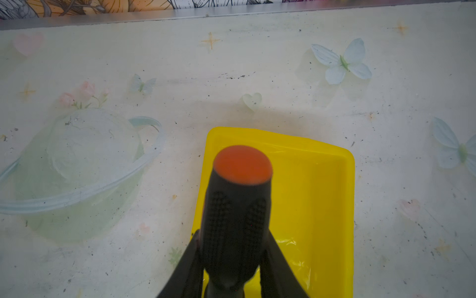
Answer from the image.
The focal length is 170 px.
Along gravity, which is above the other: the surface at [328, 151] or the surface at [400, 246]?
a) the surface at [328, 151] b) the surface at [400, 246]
a
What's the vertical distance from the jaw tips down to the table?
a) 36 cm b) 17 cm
b
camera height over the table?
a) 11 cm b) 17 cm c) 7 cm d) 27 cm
d
